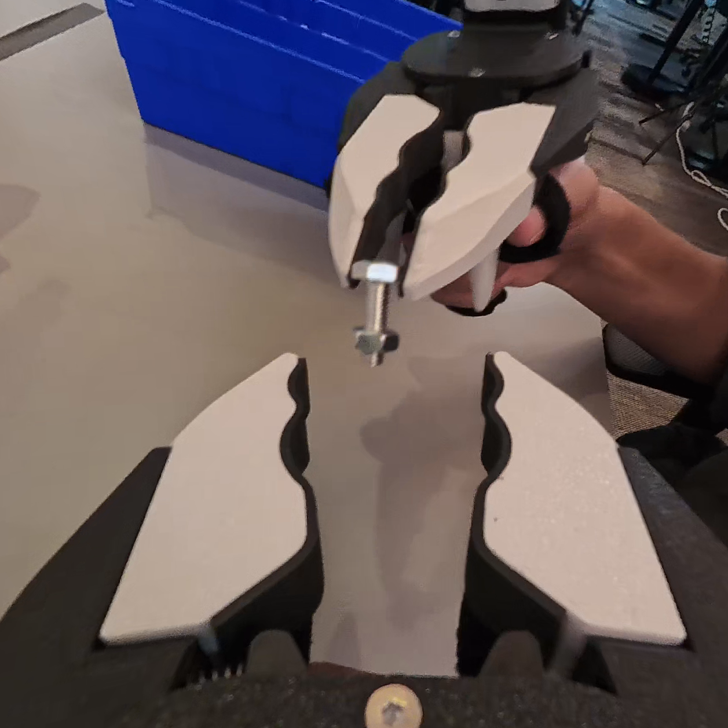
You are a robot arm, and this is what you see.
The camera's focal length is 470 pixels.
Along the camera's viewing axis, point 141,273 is 33.6 cm out.
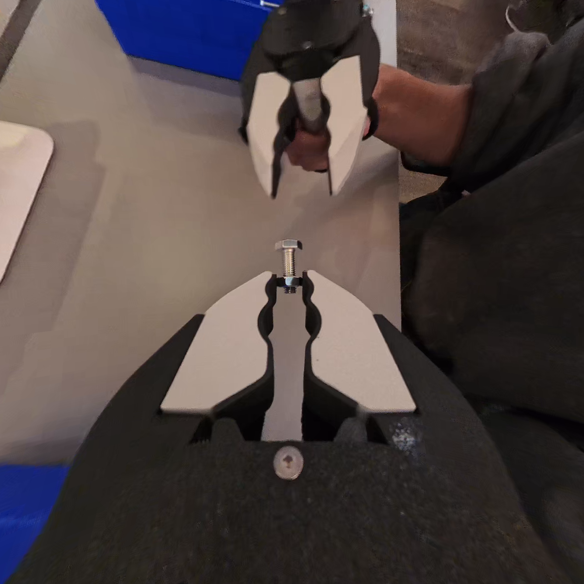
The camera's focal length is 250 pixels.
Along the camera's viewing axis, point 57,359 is 26.9 cm out.
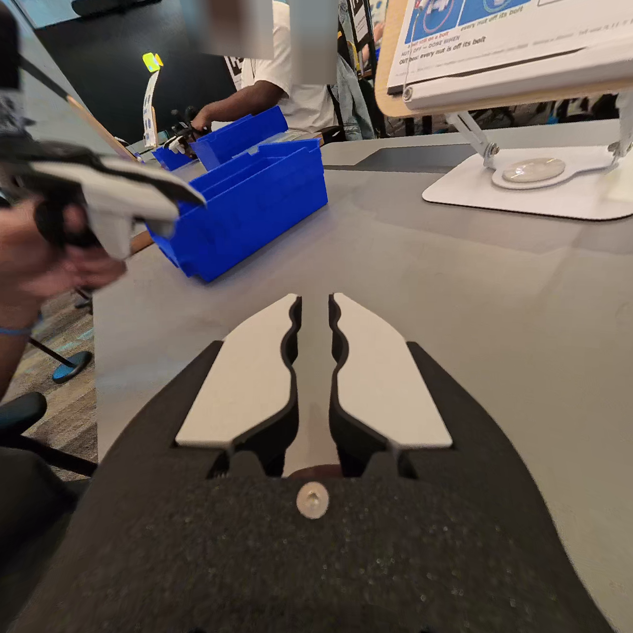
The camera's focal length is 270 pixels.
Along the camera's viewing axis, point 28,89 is 297.6 cm out.
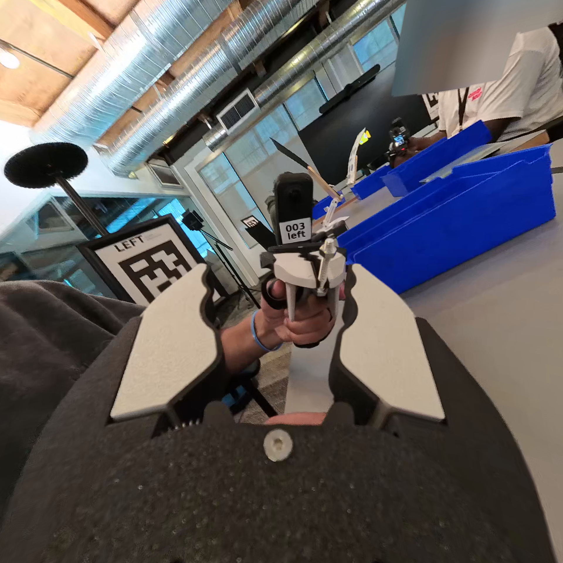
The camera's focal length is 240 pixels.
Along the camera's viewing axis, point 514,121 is 93.2 cm out.
